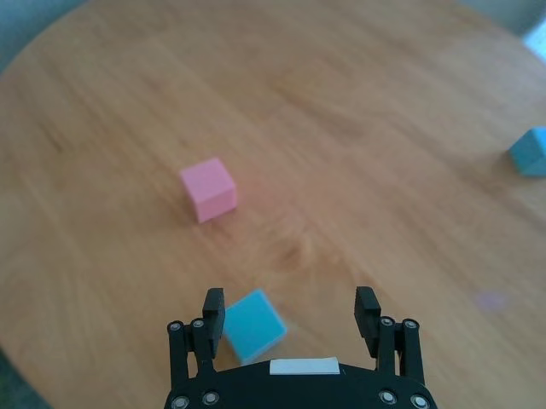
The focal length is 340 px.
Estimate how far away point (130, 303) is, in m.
0.220
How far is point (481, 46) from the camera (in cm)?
39.3
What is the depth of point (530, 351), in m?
0.222
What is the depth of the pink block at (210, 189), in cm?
25.3
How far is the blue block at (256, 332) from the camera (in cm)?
19.3
